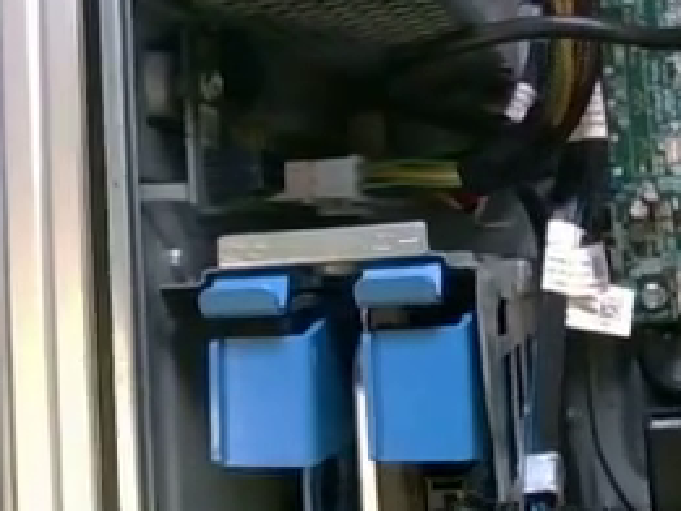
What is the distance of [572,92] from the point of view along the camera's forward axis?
0.260 m

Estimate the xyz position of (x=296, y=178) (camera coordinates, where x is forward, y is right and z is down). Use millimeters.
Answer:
(264, -11, -20)

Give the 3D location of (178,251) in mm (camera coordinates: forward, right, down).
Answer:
(240, -36, -1)

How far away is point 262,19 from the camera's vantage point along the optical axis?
0.236 meters

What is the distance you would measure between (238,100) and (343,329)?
0.062 metres

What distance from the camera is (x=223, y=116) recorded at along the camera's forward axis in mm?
244

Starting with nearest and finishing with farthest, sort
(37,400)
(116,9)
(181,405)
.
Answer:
(116,9) < (181,405) < (37,400)

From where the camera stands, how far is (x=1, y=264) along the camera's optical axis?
41.6 cm

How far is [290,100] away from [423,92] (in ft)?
0.207

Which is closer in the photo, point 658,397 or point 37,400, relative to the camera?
point 658,397

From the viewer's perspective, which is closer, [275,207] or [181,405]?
[181,405]

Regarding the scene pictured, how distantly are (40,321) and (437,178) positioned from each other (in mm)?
201

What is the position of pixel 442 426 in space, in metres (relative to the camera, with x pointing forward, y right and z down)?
(0.206, 0.020, 0.033)

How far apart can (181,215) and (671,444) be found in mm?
132

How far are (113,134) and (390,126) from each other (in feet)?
0.510

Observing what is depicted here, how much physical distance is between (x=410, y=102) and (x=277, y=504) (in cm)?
12.3

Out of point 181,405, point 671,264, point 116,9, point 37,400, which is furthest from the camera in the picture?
point 37,400

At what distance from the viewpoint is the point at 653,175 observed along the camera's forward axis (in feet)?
1.063

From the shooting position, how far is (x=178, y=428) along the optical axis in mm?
235

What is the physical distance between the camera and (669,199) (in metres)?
0.323

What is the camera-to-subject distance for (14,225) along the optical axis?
0.414 meters

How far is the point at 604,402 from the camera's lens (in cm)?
34.2

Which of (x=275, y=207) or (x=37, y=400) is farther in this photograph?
(x=37, y=400)
